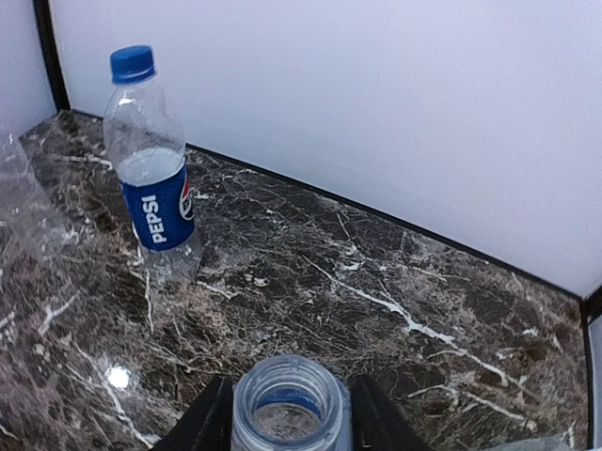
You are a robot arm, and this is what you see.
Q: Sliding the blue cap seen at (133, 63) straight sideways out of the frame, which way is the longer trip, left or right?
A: Right
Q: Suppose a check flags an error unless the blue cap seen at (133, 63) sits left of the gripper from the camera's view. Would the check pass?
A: Yes
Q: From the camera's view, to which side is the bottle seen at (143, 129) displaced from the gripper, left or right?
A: Left
